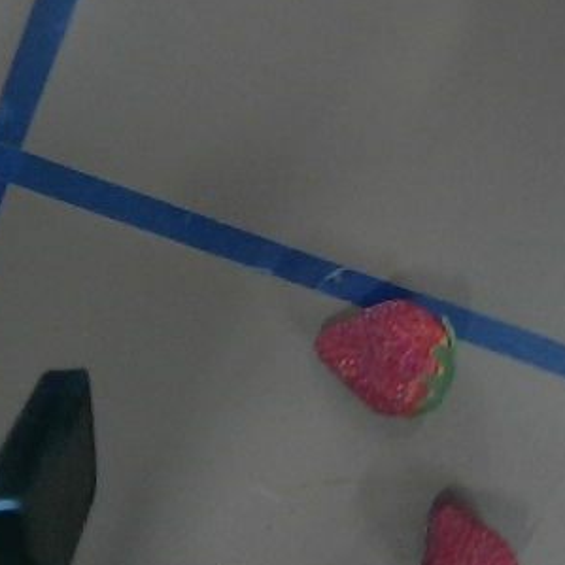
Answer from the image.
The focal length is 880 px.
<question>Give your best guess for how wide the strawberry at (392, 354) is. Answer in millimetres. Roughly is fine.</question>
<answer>It measures about 32 mm.</answer>
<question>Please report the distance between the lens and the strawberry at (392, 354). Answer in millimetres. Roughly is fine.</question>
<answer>237 mm, roughly.</answer>
